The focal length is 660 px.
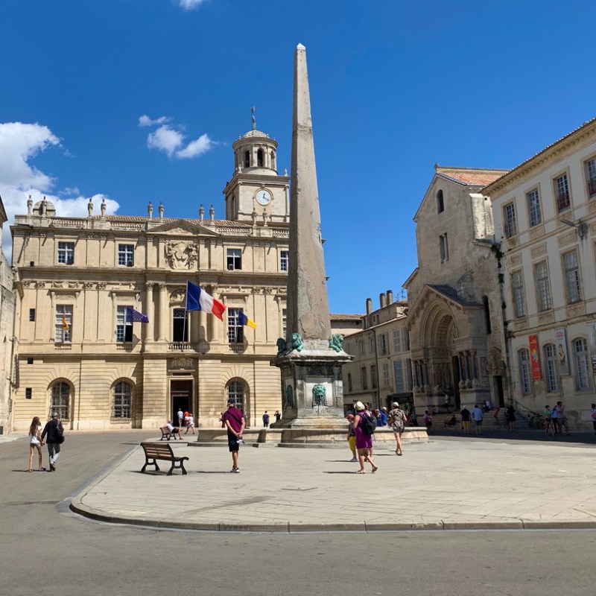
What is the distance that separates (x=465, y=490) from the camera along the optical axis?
9.17 meters

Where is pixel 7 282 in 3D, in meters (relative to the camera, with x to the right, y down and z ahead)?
(-16.45, -0.86, 37.34)

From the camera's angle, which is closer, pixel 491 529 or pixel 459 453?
pixel 491 529

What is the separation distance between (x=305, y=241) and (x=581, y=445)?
9.79 meters

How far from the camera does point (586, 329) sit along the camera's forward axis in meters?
26.3

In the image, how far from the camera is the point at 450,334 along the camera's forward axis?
38.0 meters

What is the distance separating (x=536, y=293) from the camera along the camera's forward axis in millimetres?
29797

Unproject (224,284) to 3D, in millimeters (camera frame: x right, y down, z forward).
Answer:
(-5308, -997, 47781)

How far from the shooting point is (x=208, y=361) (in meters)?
45.8

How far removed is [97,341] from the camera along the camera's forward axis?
4456cm

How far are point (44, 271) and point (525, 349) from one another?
31128mm

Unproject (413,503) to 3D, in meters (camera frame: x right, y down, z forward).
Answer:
(1.42, 2.52, 8.09)

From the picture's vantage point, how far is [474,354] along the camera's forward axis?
34062mm

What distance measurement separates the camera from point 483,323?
112ft

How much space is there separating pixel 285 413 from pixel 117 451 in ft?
20.5

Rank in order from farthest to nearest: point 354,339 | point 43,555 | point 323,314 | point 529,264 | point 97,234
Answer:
point 354,339 > point 97,234 > point 529,264 > point 323,314 > point 43,555

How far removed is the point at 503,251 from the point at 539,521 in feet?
89.1

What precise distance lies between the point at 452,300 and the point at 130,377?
883 inches

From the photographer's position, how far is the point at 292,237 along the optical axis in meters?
19.7

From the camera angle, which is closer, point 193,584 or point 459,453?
point 193,584

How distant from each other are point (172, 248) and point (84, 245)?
5973mm

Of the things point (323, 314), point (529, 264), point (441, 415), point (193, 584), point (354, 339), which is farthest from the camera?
point (354, 339)

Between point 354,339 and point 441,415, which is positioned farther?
point 354,339
